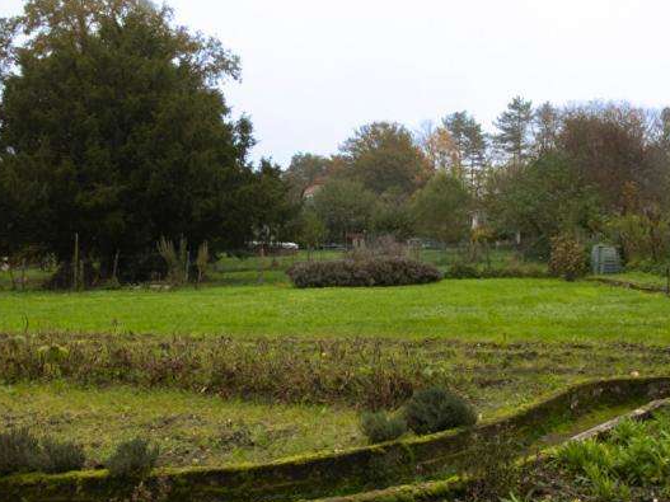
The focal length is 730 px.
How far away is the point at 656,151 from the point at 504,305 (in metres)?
30.9

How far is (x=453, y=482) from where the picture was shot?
4.63 m

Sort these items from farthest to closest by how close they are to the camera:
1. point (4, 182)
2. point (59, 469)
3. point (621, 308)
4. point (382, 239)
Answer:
point (382, 239)
point (4, 182)
point (621, 308)
point (59, 469)

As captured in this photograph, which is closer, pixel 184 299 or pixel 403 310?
pixel 403 310

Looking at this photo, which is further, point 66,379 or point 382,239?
point 382,239

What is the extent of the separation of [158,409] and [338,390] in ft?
5.99

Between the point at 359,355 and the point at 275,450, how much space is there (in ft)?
10.7

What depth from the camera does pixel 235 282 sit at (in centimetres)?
2675

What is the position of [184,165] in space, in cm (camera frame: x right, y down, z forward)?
(-556, -318, 2674)

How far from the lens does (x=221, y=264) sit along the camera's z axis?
117 feet

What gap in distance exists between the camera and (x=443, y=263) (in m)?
30.6

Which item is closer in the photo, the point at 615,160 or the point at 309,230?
the point at 309,230

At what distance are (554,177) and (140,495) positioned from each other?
28.3 m

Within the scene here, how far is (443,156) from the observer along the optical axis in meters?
60.2

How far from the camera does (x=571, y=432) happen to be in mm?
6524

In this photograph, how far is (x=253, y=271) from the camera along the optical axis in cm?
3098

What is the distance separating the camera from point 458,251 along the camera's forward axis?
32.2m

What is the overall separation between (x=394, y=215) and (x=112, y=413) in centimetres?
3742

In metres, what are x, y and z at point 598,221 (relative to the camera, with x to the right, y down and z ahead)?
(10.01, -1.15, 27.93)

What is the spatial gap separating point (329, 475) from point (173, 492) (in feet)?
3.46

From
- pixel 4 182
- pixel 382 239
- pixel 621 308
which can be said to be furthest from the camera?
pixel 382 239

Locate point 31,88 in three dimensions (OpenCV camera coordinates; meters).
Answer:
(-11.31, -6.08, 26.71)

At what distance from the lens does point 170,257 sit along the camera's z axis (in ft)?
82.2
